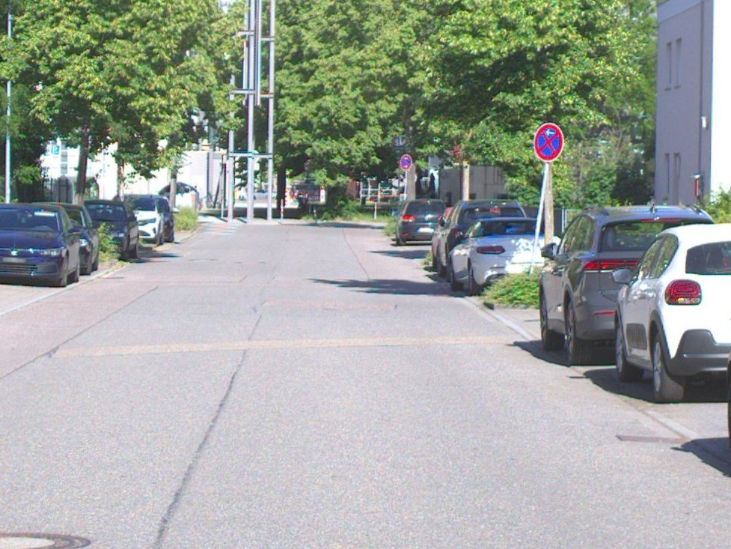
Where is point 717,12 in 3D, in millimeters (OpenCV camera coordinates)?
(10827, -7996, 79095)

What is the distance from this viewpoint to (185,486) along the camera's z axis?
48.1ft

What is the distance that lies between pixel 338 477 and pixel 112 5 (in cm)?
4203

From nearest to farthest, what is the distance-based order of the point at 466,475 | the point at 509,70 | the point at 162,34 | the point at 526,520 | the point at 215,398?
1. the point at 526,520
2. the point at 466,475
3. the point at 215,398
4. the point at 509,70
5. the point at 162,34

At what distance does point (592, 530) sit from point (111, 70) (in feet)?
140

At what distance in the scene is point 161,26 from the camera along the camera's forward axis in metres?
55.7

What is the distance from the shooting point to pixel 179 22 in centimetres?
5511

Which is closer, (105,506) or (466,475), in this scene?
(105,506)

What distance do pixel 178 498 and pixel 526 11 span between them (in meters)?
26.5

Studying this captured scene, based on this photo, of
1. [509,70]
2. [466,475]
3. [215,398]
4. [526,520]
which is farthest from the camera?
[509,70]

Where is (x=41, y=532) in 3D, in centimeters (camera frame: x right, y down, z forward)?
(-157, 124, 1238)

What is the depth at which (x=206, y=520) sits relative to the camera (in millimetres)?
12907

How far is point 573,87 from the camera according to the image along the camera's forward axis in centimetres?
4069

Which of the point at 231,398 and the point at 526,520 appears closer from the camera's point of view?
the point at 526,520

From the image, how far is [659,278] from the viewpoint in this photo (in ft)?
77.5

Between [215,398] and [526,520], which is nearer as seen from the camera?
[526,520]

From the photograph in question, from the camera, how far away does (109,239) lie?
52219 mm

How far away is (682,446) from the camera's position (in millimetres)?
18300

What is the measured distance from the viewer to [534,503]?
14201mm

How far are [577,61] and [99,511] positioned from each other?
28.5 metres

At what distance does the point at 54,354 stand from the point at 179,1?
95.5ft

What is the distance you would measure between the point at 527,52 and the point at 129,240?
789 inches

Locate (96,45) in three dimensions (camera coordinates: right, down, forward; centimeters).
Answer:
(-585, -495, 5572)
